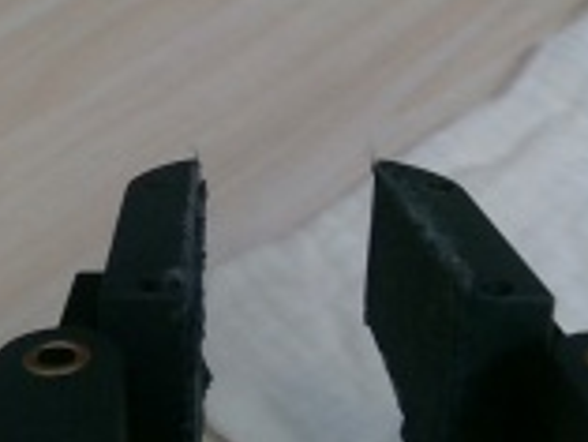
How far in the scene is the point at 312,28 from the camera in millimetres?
235

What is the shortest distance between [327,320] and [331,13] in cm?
9.7

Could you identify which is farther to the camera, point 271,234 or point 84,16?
point 84,16

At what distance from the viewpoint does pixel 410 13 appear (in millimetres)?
239

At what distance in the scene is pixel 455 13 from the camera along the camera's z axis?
0.785 feet

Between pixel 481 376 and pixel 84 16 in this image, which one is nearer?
pixel 481 376

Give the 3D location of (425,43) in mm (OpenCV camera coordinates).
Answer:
(37, -51, 233)

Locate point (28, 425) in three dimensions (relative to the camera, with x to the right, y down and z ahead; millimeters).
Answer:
(-21, 16, 62)

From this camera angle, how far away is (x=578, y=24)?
0.24m

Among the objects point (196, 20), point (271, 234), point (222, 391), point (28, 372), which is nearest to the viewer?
point (28, 372)

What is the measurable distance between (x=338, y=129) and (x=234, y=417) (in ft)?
0.27

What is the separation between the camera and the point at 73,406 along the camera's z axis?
65 millimetres

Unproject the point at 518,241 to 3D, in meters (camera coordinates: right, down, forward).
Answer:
(0.053, 0.005, 0.202)

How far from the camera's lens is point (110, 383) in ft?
0.22

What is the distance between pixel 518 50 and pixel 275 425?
0.414 feet

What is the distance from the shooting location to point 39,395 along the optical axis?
6.6cm

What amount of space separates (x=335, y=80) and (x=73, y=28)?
3.11 inches

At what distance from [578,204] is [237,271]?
0.09 meters

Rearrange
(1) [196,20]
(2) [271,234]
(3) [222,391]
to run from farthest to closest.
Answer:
(1) [196,20], (2) [271,234], (3) [222,391]

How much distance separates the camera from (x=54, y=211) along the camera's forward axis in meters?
0.20

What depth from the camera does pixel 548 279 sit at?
0.646 ft

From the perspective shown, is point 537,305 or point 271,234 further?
point 271,234

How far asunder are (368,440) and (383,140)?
78 mm
